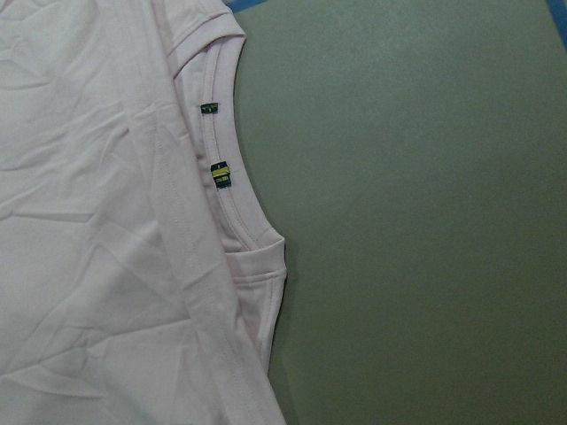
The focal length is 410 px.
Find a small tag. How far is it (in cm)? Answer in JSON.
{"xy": [219, 170], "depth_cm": 28.2}
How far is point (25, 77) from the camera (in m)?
0.33
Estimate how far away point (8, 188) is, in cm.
31.3
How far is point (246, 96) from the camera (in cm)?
28.9
